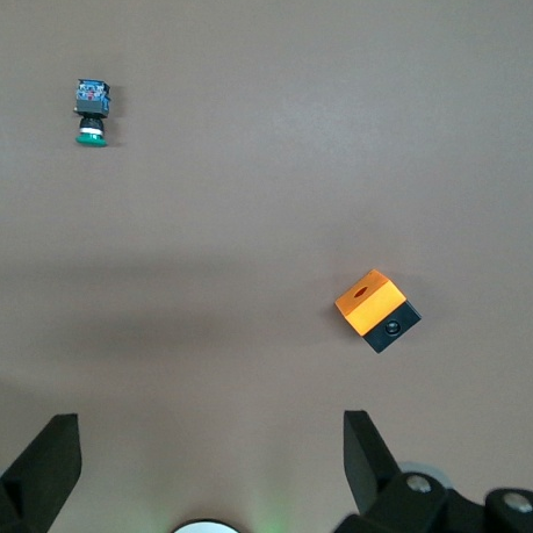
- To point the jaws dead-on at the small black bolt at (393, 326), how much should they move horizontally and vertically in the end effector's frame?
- right: 20.1 cm / down: 7.3 cm
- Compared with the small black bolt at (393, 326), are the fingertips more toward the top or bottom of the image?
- bottom
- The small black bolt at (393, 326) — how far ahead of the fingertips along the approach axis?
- about 38.3 cm
